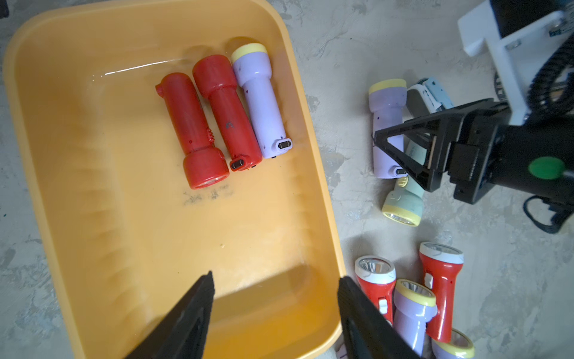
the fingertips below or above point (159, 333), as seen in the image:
above
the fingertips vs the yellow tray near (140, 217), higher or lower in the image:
lower
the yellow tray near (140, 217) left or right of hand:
left
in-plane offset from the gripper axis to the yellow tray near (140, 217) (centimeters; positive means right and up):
(-16, -6)
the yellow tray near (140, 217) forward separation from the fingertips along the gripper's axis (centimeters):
13
